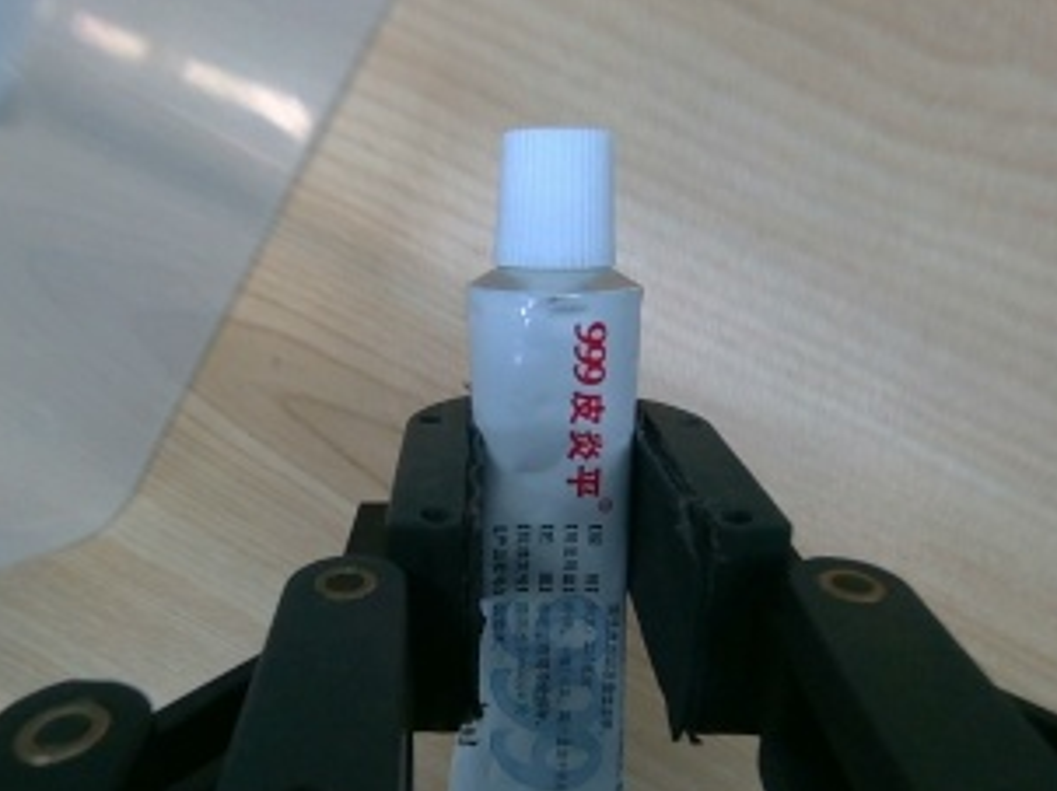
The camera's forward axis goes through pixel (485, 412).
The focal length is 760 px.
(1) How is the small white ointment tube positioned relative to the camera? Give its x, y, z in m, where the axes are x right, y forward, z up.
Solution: (0.008, 0.090, -0.002)
